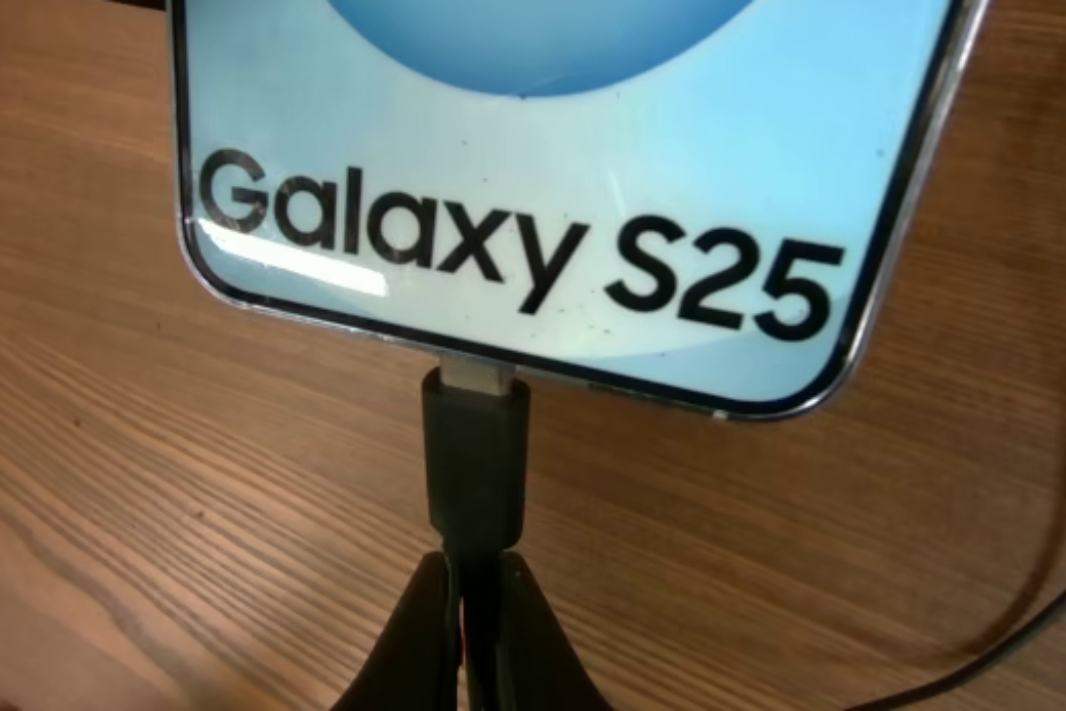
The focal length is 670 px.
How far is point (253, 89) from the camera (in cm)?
6.6
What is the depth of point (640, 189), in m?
0.059
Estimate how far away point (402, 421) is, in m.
0.312
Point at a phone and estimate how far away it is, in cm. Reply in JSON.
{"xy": [566, 175], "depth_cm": 6.0}
